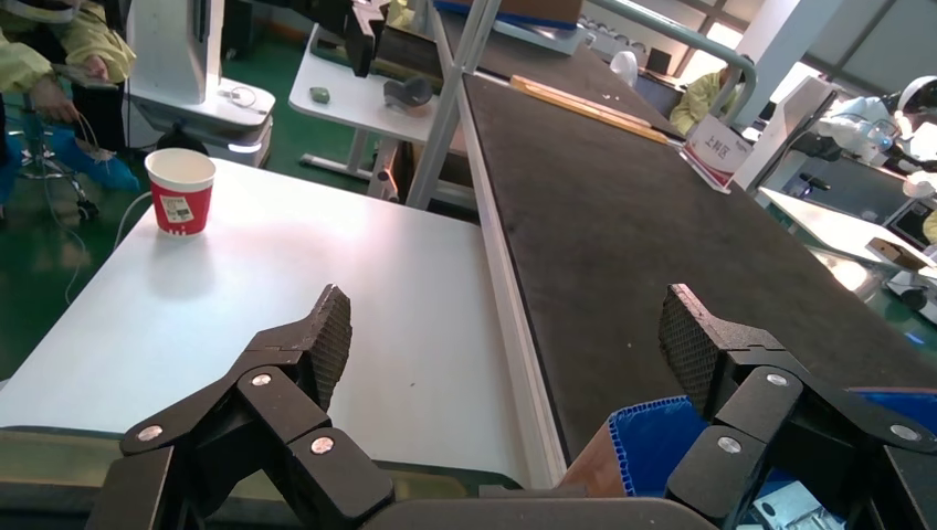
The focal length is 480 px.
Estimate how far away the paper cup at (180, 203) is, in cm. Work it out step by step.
Real size ≈ 12.6 cm
Edge pixels: (180, 149), (180, 235)
Size in the image = 235 - 149 = 86 px
Depth = focal length × real size / size in the image = 480 × 12.6 / 86 = 70.3 cm
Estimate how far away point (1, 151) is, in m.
1.493
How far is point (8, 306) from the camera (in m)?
1.383
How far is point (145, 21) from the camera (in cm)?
185.9
